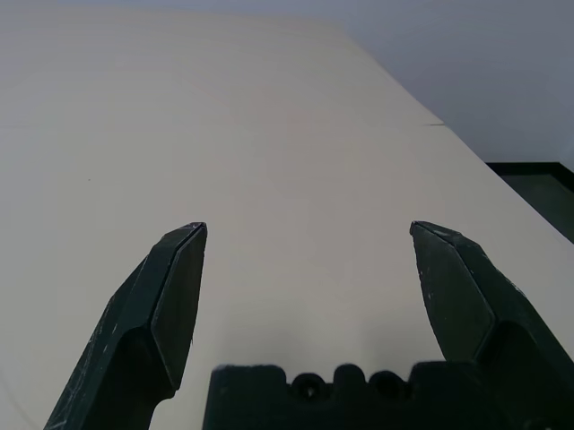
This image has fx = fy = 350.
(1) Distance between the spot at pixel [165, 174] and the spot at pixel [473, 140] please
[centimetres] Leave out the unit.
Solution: 133.0
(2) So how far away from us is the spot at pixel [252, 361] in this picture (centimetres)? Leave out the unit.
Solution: 19.8
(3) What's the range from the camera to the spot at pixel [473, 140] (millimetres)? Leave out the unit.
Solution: 1334
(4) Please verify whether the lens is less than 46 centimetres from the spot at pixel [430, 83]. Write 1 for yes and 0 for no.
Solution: 0
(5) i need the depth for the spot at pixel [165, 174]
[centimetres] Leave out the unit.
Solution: 33.1
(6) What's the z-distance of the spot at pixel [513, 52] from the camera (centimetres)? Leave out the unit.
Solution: 110.6
